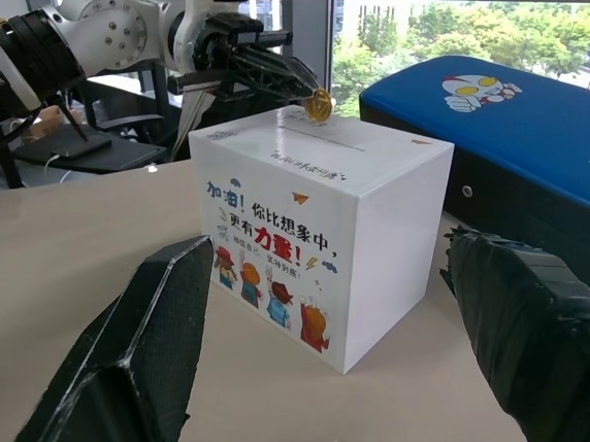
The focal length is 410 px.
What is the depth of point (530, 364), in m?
0.07
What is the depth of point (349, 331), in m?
0.28
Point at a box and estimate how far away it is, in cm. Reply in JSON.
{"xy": [318, 225], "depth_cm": 26.1}
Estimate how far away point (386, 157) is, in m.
0.27
